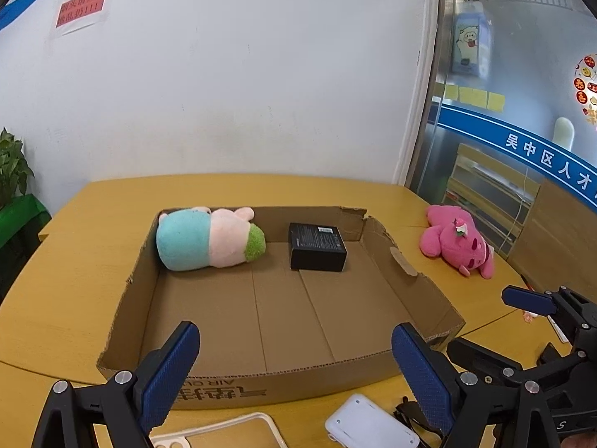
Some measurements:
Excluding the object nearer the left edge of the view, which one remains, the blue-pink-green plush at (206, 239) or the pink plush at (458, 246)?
the pink plush
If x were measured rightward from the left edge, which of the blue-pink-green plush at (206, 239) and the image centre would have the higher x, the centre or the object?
the centre
